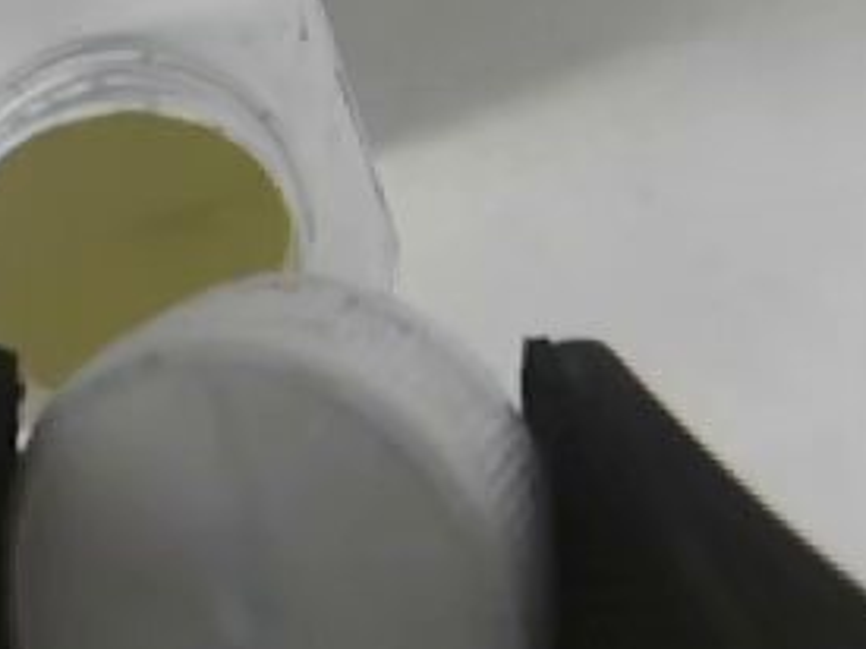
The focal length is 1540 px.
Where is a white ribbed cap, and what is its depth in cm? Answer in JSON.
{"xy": [278, 537], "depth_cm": 10.3}
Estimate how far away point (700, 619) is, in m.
0.08
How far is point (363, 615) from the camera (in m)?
0.10
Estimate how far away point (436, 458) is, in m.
0.10
